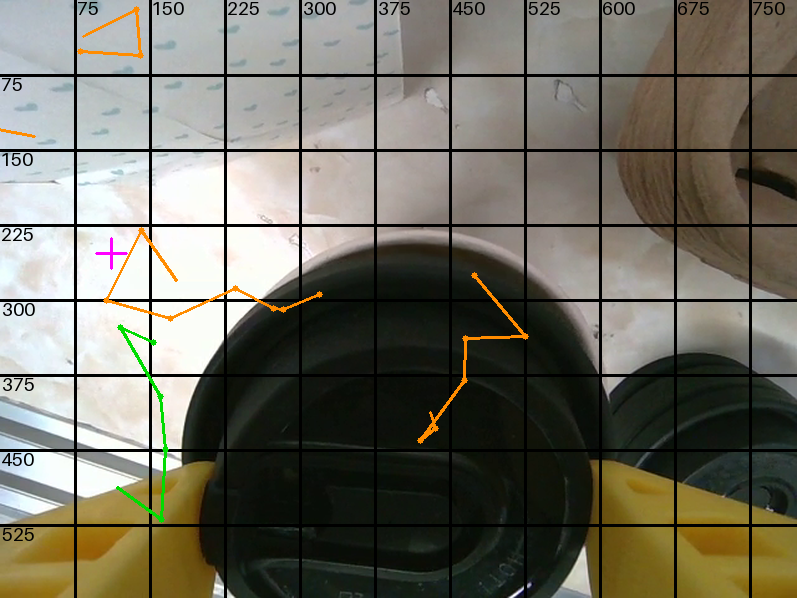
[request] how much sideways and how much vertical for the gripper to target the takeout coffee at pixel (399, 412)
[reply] 0.1 cm left, 1.9 cm up
